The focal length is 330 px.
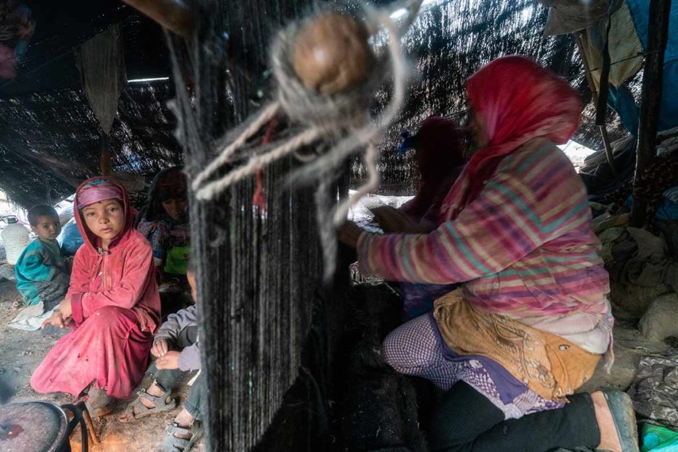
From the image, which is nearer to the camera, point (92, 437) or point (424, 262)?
point (424, 262)

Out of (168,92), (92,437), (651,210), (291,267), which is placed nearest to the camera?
(291,267)

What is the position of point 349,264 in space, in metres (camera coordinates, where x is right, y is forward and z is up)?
(0.06, 2.04, -0.23)

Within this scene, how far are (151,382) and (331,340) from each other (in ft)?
5.24

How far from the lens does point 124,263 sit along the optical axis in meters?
2.28

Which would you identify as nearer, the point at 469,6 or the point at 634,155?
the point at 469,6

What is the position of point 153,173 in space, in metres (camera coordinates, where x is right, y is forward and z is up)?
(-3.35, 6.05, 0.95)

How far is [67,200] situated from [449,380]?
857cm

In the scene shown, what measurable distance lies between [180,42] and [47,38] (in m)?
2.62

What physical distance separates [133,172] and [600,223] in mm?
6923

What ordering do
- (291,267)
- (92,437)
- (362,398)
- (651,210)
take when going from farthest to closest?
(651,210) → (92,437) → (362,398) → (291,267)

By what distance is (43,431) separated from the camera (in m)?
1.45

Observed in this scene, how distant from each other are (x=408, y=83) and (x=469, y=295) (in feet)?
12.8

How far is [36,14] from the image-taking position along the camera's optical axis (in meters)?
2.00

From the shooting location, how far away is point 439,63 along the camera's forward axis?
14.0 ft

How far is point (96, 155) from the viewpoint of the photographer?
555 cm

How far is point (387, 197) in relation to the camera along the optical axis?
29.8 ft

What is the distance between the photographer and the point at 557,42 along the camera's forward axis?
13.2 feet

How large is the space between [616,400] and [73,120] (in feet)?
21.0

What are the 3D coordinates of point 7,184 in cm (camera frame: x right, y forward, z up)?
(-570, 575, 72)

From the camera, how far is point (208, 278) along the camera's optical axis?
660mm

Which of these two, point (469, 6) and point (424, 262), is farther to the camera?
point (469, 6)

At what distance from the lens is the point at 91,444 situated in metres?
1.98
